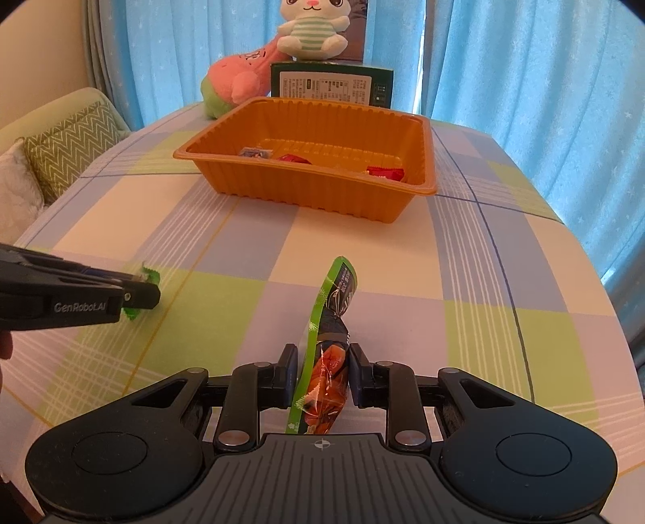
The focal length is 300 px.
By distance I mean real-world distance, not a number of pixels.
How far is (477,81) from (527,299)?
0.668 metres

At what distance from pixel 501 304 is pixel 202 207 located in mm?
331

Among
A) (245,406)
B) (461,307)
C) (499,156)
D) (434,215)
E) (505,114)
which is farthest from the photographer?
(505,114)

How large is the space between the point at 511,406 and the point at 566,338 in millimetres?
237

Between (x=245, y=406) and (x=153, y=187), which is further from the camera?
(x=153, y=187)

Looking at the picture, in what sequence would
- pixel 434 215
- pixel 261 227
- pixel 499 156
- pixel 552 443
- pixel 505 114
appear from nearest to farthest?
pixel 552 443
pixel 261 227
pixel 434 215
pixel 499 156
pixel 505 114

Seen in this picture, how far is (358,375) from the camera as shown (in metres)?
0.099

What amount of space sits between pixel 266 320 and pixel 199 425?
0.497 ft

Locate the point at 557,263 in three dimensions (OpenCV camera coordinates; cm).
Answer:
(28.4, -1.8, 28.4)

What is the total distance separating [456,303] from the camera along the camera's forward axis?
240mm

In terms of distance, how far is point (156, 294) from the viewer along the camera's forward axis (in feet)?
0.657

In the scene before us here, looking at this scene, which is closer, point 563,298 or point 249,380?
point 249,380

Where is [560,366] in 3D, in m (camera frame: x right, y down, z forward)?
(0.205, 0.076, 0.193)

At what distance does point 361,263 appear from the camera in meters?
0.269

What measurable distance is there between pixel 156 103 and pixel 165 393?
1.439 m

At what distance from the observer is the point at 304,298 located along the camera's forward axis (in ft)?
0.785

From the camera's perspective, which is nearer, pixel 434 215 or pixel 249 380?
pixel 249 380

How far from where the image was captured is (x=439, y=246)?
0.291 metres

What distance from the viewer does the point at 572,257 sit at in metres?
0.293

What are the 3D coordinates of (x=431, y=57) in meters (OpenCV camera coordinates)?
(0.260, -0.531, 0.547)

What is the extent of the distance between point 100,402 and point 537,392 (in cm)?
32.9

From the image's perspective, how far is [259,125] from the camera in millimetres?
422

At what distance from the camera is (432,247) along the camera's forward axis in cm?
29.0
